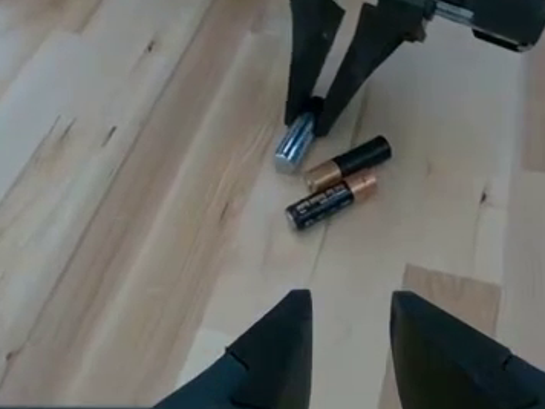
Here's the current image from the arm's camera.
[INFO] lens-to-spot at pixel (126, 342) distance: 23.1 cm.
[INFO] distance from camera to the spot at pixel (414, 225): 25.3 cm.
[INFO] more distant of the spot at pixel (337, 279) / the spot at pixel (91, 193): The spot at pixel (91, 193).
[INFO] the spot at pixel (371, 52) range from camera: 25.4 cm.
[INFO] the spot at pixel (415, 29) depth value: 24.2 cm.
